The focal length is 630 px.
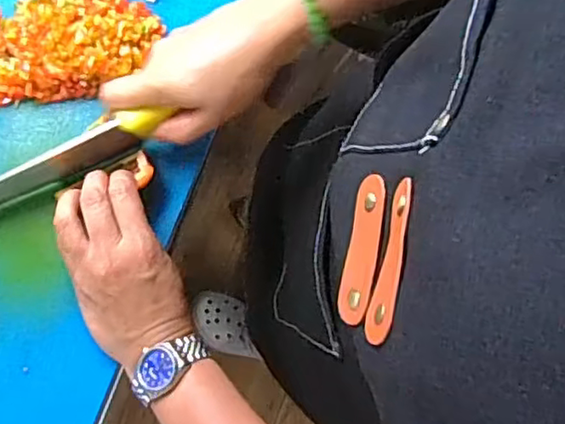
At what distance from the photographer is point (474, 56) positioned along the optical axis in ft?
0.770

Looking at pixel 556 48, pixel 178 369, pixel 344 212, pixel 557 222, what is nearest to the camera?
pixel 557 222

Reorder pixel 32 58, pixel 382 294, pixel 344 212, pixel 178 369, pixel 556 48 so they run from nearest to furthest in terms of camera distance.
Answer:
pixel 556 48 → pixel 382 294 → pixel 344 212 → pixel 178 369 → pixel 32 58

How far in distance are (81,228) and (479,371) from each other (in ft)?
0.943

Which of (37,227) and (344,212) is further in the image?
(37,227)

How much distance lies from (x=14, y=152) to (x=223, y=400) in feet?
0.772

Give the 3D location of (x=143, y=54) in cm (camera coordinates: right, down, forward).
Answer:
(-10.5, -11.9, 45.9)

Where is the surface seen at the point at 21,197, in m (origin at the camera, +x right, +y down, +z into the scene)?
(-0.195, -0.011, 0.446)

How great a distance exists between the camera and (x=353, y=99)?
50.0 centimetres

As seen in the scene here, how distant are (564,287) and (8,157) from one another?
39.0 centimetres

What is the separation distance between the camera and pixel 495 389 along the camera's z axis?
187 millimetres

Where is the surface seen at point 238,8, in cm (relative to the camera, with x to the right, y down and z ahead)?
(-2.9, -13.1, 40.0)

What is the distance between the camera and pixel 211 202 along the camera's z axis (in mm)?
1319

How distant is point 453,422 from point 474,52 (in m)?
0.126

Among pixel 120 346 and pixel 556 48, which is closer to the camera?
pixel 556 48

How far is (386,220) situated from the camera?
0.264 meters

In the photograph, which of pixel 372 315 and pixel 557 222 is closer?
pixel 557 222

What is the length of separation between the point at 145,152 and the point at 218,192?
0.871 metres

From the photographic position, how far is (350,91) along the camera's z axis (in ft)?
1.683

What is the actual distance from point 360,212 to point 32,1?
1.067 ft

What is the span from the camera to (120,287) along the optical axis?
404 mm

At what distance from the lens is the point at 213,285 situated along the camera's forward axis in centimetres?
129.0

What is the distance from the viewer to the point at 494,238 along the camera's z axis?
0.650ft
